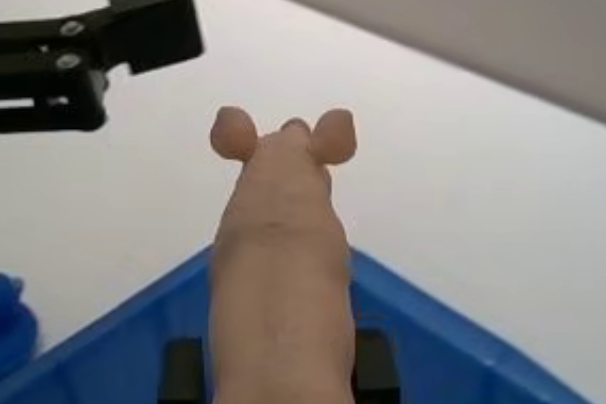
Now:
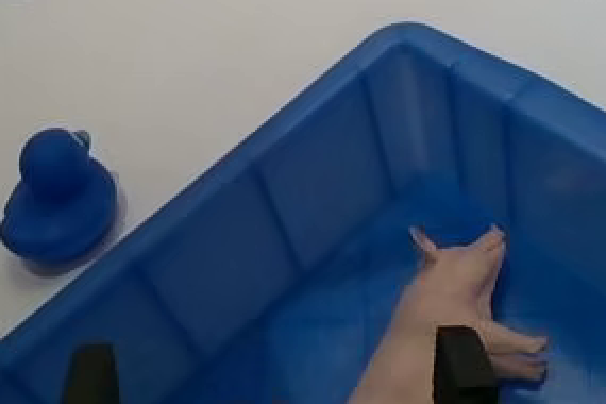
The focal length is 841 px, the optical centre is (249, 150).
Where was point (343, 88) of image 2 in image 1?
hidden
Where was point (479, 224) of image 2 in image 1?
hidden
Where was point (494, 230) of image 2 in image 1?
hidden
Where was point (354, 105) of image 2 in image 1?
hidden
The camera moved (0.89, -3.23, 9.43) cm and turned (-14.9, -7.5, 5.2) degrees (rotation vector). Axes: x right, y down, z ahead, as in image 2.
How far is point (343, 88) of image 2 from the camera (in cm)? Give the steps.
In image 1: hidden, so can't triangulate
Estimated depth ≈ 26.3 cm
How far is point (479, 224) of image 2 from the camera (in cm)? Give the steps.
In image 1: hidden, so can't triangulate
Estimated depth ≈ 29.5 cm
